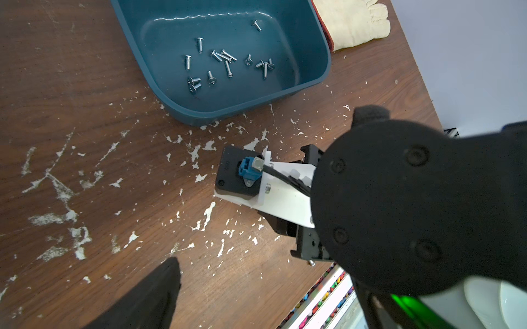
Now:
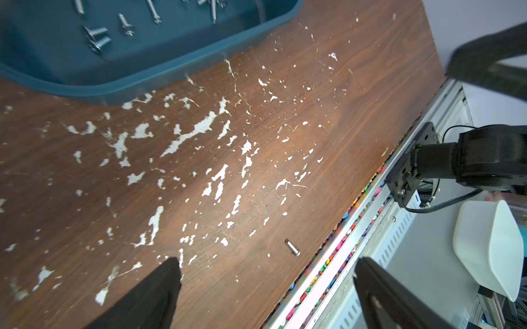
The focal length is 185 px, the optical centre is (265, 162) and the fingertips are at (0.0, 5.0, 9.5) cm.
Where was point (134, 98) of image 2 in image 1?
[209, 123]
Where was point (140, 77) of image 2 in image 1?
[220, 112]
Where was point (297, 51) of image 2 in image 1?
[319, 102]
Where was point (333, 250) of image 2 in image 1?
[343, 270]
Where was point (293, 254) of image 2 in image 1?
[309, 264]
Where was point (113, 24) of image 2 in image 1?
[204, 76]
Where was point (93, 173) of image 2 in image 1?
[175, 170]
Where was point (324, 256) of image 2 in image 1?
[335, 273]
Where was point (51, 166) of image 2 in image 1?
[152, 161]
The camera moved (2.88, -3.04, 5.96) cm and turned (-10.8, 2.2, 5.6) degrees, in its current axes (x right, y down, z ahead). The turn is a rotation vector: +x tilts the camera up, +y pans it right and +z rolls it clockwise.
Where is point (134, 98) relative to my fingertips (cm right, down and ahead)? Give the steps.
Match in image 1: (209, 123)
Lens distortion: small
Corrected for the turn = (209, 123) rotated by (10.8, -2.2, -5.6) degrees = (192, 90)
Disparity in x = 192 - 134 = 58 px
Pixels from centre = 192 - 265 = -73 px
Depth = (focal length * move right - pixels from centre * move ahead) / disparity = (185 * 2.88 - (-73) * 5.96) / 58 = (532.8 - (-435.08)) / 58 = 967.88 / 58 = 16.7 cm
Right of the camera: about -11.9 cm
Down from the camera: about -5.5 cm
Offset = (right, down, depth) - fingertips = (-11.9, -5.5, 16.7) - (0.0, 5.0, 9.5) = (-11.9, -10.5, 7.2) cm
Is that point where the fingertips would close? no
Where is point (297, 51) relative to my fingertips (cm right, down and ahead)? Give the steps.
Match in image 1: (319, 102)
Lens distortion: small, but non-square pixels can throw off triangulation
Depth by eye: about 25.5 cm
Right of the camera: about 4.4 cm
Down from the camera: about -14.3 cm
Offset = (right, down, depth) - fingertips = (4.4, -14.3, 25.5) - (0.0, 5.0, 9.5) = (4.4, -19.3, 16.0) cm
Is that point where the fingertips would close? no
